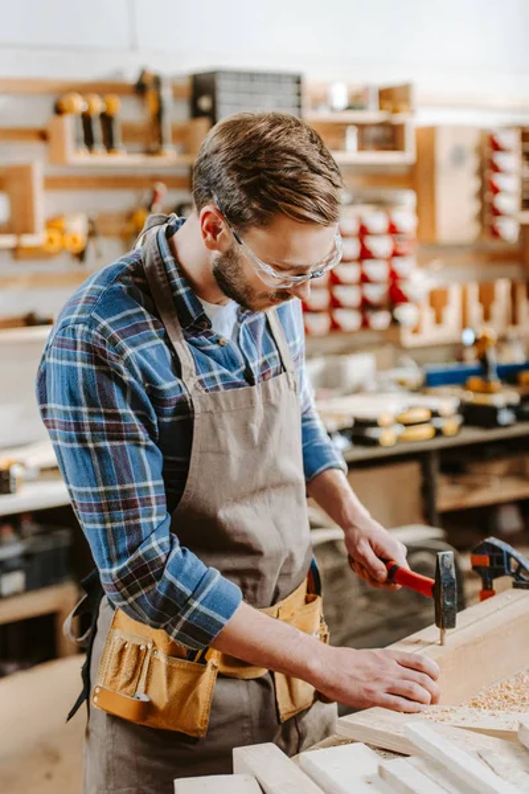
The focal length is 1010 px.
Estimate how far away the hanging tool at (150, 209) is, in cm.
434.8
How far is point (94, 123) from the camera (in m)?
4.14
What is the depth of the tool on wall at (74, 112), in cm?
410.9
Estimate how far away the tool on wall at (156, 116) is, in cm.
424.6
